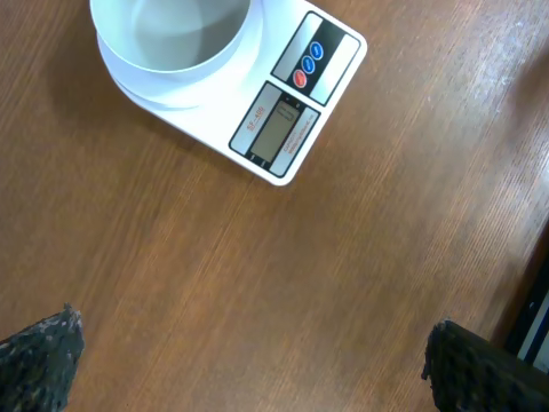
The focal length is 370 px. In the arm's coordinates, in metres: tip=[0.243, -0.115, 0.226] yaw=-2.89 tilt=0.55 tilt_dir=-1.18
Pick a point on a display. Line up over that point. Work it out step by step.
Display: pixel (284, 116)
Going straight down, the gripper lands at: (282, 269)
Gap right in the image ≈ 0.002 m
Gap up in the image ≈ 0.133 m
Image right, in the arm's axes = (cos(yaw), sin(yaw)) = (cos(-2.89), sin(-2.89)) = (-0.969, -0.249)
Image up, in the arm's axes = (-sin(yaw), cos(yaw)) = (0.249, -0.969)
Move = gap right * image right + gap up * image up = 0.002 * (-0.969, -0.249) + 0.133 * (0.249, -0.969) = (0.031, -0.129) m
Goal = tip + move = (0.243, -0.115) + (0.031, -0.129) = (0.274, -0.244) m
Length of the move = sqrt(0.031^2 + (-0.129)^2) = 0.133 m
Lined up before the move (within 0.02 m)? 0.133 >= 0.02, so no
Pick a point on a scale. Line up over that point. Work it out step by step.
Scale: pixel (253, 110)
Going straight down, the gripper lands at: (282, 269)
Gap right in the image ≈ -0.025 m
Gap up in the image ≈ 0.137 m
Image right, in the arm's axes = (cos(yaw), sin(yaw)) = (cos(-2.89), sin(-2.89)) = (-0.969, -0.249)
Image up, in the arm's axes = (-sin(yaw), cos(yaw)) = (0.249, -0.969)
Move = gap right * image right + gap up * image up = -0.025 * (-0.969, -0.249) + 0.137 * (0.249, -0.969) = (0.058, -0.127) m
Goal = tip + move = (0.243, -0.115) + (0.058, -0.127) = (0.301, -0.242) m
Length of the move = sqrt(0.058^2 + (-0.127)^2) = 0.140 m
Lined up before the move (within 0.02 m)? 0.140 >= 0.02, so no
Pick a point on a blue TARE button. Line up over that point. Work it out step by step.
Blue TARE button: pixel (317, 49)
Going straight down, the gripper lands at: (282, 269)
Gap right in the image ≈ 0.031 m
Gap up in the image ≈ 0.192 m
Image right, in the arm's axes = (cos(yaw), sin(yaw)) = (cos(-2.89), sin(-2.89)) = (-0.969, -0.249)
Image up, in the arm's axes = (-sin(yaw), cos(yaw)) = (0.249, -0.969)
Move = gap right * image right + gap up * image up = 0.031 * (-0.969, -0.249) + 0.192 * (0.249, -0.969) = (0.018, -0.194) m
Goal = tip + move = (0.243, -0.115) + (0.018, -0.194) = (0.261, -0.309) m
Length of the move = sqrt(0.018^2 + (-0.194)^2) = 0.195 m
Lined up before the move (within 0.02 m)? 0.195 >= 0.02, so no
